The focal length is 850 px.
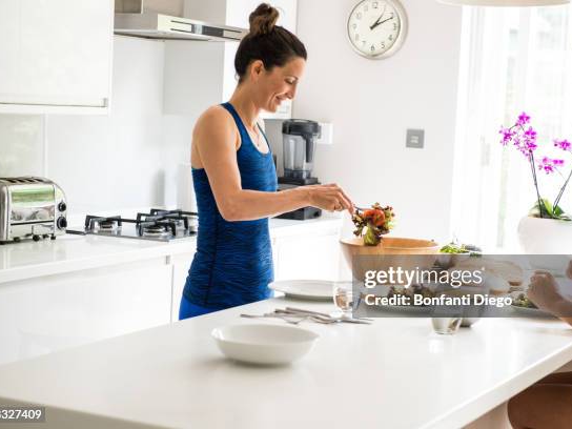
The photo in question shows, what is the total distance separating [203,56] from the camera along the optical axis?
4395 mm

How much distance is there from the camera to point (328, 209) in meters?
2.38

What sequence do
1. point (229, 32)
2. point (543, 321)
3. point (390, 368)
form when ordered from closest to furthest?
point (390, 368) < point (543, 321) < point (229, 32)

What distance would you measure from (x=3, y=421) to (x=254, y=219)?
1.13 metres

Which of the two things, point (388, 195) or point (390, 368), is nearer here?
point (390, 368)

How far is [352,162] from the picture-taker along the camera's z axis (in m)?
4.94

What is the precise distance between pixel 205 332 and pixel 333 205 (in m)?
0.62

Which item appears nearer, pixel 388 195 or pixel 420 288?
pixel 420 288

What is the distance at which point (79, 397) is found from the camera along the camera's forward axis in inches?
55.2

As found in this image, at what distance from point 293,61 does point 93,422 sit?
1.52 meters

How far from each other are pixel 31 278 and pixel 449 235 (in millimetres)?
2547

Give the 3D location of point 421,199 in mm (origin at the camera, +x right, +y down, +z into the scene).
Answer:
(751, -85, 4731)

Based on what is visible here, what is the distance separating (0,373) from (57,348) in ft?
5.05

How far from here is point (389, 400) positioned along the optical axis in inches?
57.5

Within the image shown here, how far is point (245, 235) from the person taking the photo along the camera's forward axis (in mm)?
2497

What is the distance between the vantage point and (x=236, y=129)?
245 centimetres

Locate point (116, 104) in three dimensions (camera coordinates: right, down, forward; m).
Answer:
(-0.83, -0.54, 4.20)

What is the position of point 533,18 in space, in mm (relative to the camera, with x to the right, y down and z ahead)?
(1367, -1083, 4694)

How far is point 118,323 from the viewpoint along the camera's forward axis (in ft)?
10.7

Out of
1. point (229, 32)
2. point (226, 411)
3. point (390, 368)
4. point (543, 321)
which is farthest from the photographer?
point (229, 32)

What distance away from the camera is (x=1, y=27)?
314cm

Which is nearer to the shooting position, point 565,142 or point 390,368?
point 390,368

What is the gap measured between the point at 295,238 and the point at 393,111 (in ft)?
3.22
